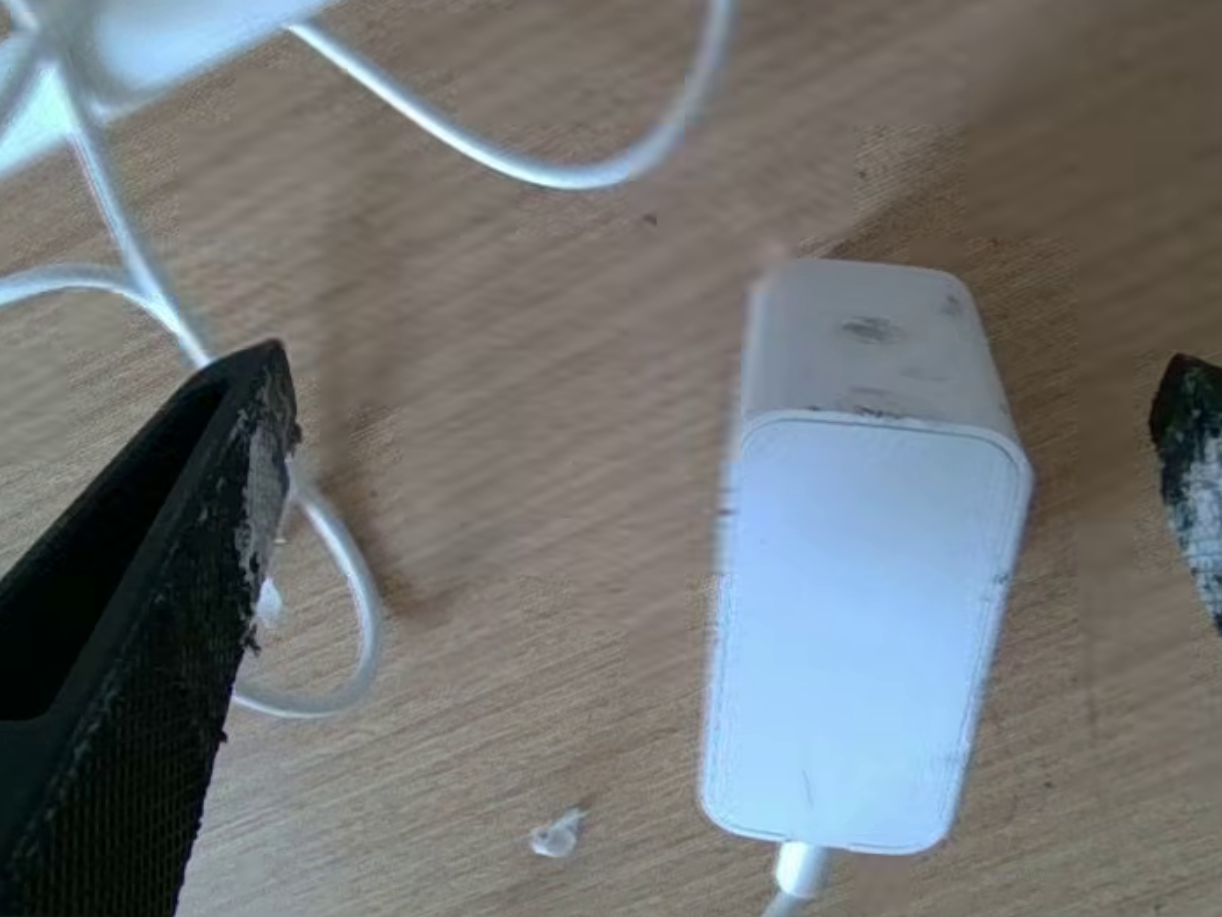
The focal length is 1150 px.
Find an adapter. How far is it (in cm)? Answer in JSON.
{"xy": [864, 559], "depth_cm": 10.6}
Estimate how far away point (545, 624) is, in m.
0.167
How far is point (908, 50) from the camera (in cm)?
14.7
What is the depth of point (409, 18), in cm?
15.4
